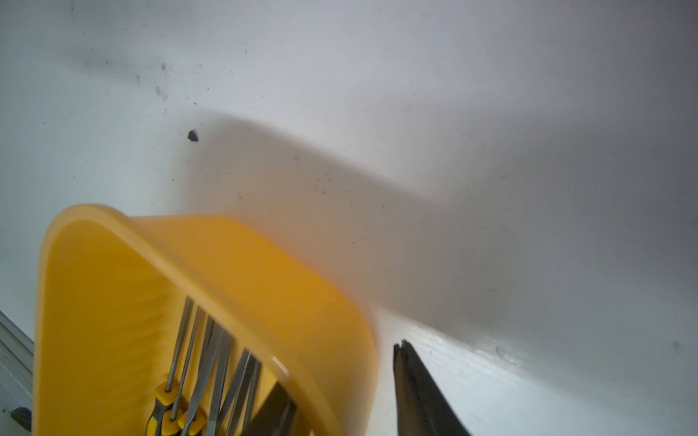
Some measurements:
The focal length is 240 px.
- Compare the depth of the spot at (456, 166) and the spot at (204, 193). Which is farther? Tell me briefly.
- The spot at (204, 193), by depth.
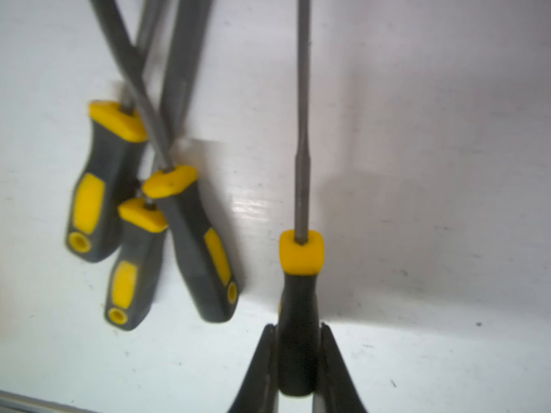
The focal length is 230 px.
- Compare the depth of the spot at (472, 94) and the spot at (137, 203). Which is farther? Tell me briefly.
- The spot at (137, 203), by depth.
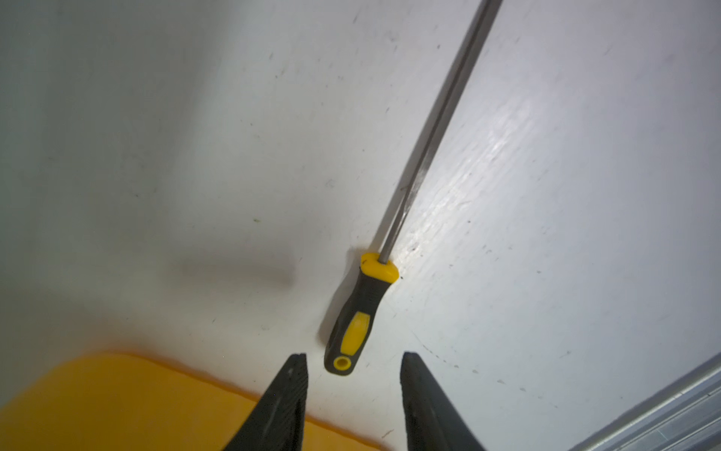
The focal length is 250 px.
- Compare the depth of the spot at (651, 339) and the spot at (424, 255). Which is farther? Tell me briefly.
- The spot at (651, 339), by depth.
